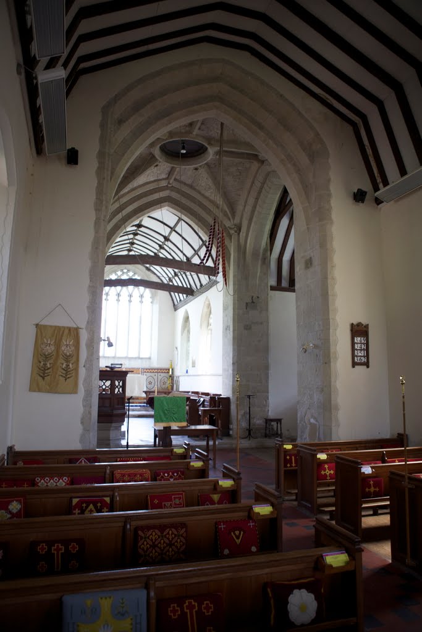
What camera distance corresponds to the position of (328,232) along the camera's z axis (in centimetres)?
646

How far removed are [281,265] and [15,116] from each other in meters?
7.76

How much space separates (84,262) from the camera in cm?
572

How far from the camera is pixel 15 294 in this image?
4.78 meters

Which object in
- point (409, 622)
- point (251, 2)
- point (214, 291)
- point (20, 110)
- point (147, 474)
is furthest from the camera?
point (214, 291)

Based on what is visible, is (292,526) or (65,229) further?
(65,229)

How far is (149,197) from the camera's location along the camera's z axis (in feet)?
34.1

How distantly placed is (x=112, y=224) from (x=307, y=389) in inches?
254

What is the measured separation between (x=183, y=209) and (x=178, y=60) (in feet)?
14.8

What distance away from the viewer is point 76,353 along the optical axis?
18.0ft

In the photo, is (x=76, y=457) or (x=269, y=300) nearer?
(x=76, y=457)

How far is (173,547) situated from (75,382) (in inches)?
135

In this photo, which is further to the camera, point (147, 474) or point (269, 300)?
point (269, 300)

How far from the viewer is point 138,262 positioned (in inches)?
407

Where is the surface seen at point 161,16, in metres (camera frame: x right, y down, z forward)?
(-0.58, -3.53, 5.23)

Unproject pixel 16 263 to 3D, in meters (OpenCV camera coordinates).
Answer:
(-2.04, -0.55, 4.65)

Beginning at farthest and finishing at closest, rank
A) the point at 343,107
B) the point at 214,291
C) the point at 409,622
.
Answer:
1. the point at 214,291
2. the point at 343,107
3. the point at 409,622

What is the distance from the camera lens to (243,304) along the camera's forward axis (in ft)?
33.1

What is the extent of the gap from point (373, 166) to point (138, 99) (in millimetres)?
3611

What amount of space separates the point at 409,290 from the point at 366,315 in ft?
2.25

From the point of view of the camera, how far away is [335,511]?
158 inches

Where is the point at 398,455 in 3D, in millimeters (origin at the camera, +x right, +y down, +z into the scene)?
(1957, 1456, 4637)

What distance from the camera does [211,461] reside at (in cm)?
723
